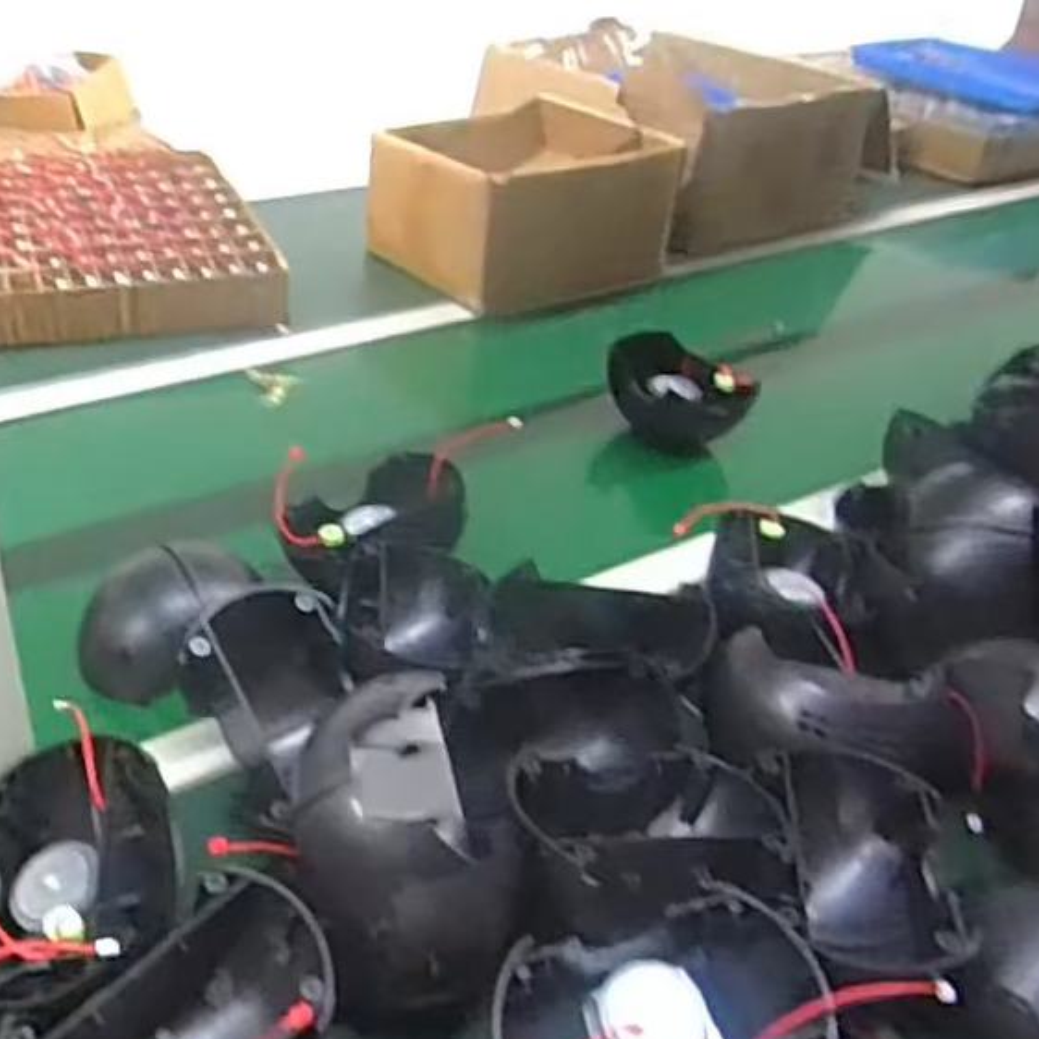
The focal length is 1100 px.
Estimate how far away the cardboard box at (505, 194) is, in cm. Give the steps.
Endpoints: (365, 204), (675, 202)
True size ≈ 34.8 cm
Size in pixels = √((675 − 365)² + (204 − 202)²) = 310 px
Depth = focal length × true size ÷ size in pixels = 1100 × 34.8 ÷ 310 = 123.5 cm
